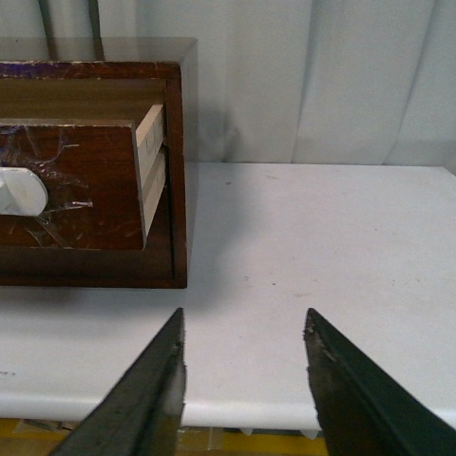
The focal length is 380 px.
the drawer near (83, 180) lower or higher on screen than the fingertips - Higher
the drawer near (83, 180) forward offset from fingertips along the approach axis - 12.0 centimetres
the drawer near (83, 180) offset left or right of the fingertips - Left by 7.7 centimetres
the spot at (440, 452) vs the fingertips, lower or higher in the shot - Lower
